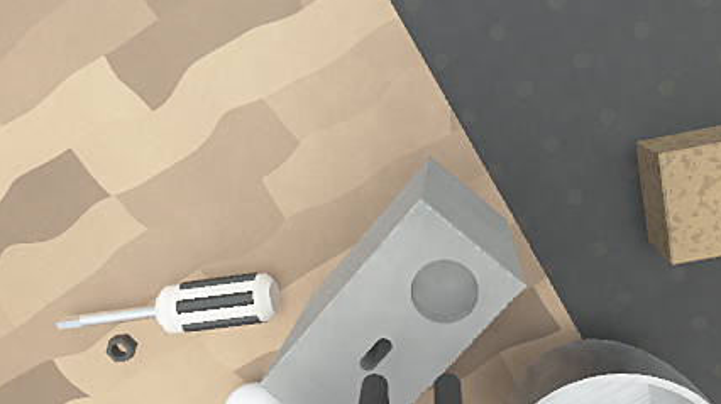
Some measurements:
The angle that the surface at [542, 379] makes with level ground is 84 degrees.
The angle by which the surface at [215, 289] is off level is 53 degrees.
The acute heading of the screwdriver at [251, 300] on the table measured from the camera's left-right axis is 10 degrees.
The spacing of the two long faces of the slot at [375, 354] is 5 millimeters.
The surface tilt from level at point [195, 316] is 7 degrees.
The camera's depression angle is 74 degrees.
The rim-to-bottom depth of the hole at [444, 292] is 5 millimeters.
